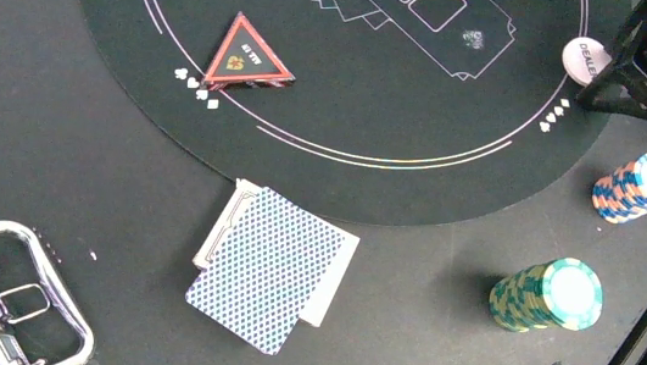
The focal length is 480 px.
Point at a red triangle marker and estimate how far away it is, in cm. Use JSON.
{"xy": [245, 61], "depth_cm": 34.9}
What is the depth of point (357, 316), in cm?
33.0
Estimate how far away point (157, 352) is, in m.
0.30
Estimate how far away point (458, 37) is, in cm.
39.9
